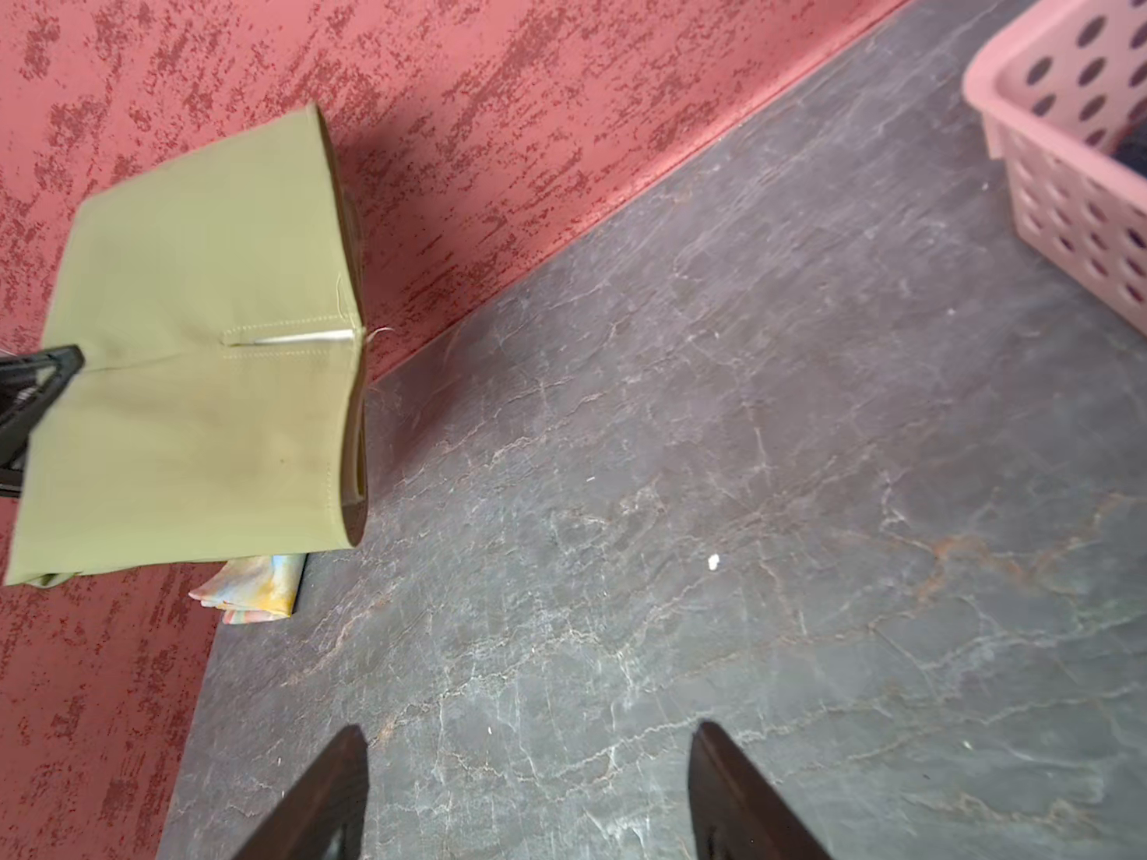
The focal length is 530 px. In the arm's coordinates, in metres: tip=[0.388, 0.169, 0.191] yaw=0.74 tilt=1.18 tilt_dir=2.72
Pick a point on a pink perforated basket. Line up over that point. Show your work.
Pink perforated basket: pixel (1087, 63)
Where the gripper would land: (837, 784)
Gap right in the picture ≈ 0.155 m
Gap up in the picture ≈ 0.200 m
Picture right, in the arm's axes = (cos(yaw), sin(yaw)) = (cos(0.74), sin(0.74)) = (0.738, 0.674)
Picture up, in the arm's axes = (-sin(yaw), cos(yaw)) = (-0.674, 0.738)
Move = gap right × picture right + gap up × picture up = 0.155 × (0.738, 0.674) + 0.200 × (-0.674, 0.738) = (-0.020, 0.252) m
New position = tip + move = (0.388, 0.169) + (-0.020, 0.252) = (0.368, 0.421) m
Distance to move = √((-0.020)² + 0.252²) = 0.253 m
Lined up to begin with (within 0.02 m)? 0.253 ≥ 0.02, so no
